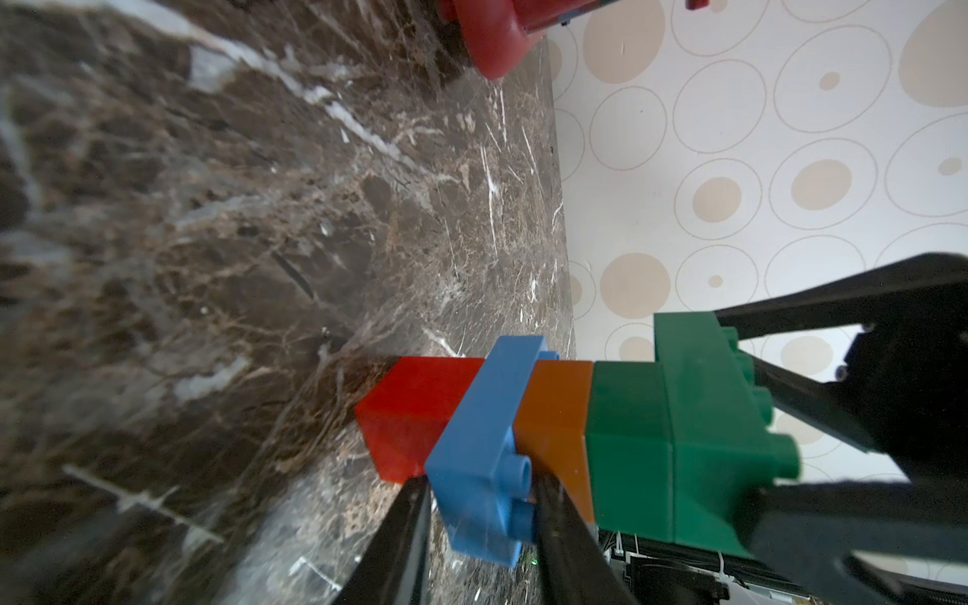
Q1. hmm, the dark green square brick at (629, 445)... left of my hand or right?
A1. right

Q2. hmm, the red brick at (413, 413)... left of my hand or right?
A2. left

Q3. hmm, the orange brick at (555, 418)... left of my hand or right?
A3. right

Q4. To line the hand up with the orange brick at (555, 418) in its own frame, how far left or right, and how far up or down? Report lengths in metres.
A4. right by 0.021 and up by 0.020

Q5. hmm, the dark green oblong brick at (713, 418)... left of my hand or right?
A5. right

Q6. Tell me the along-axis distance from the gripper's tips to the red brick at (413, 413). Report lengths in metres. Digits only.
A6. 0.020

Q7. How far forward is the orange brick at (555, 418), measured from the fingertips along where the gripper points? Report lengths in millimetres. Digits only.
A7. 6

